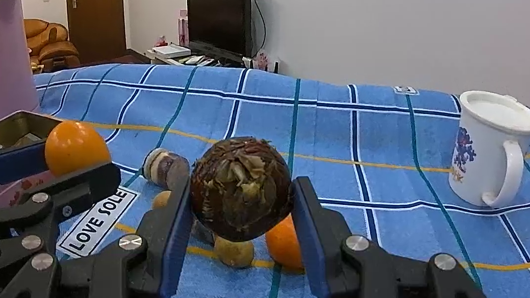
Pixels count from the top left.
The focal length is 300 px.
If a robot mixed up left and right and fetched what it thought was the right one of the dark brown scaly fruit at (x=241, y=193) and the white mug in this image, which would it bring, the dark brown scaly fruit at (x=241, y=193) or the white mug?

the dark brown scaly fruit

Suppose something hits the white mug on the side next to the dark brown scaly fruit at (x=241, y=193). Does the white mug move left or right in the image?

right

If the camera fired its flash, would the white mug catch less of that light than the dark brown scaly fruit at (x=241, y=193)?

yes

